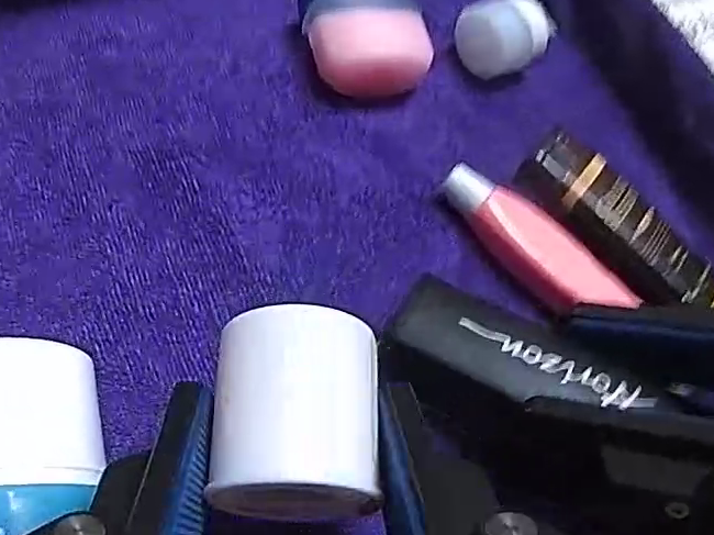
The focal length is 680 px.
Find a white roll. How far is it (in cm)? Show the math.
Position in the image: (292, 432)
Edge pixels: (214, 412), (377, 412)
Size in the image = 377 - 214 = 163 px
Real size ≈ 2.6 cm
Distance from the camera = focal length × real size / size in the image = 680 × 2.6 / 163 = 10.8 cm
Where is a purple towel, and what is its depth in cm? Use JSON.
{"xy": [165, 175], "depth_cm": 16.8}
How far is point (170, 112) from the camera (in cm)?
17.7
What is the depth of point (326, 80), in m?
0.185
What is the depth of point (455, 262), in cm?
17.0
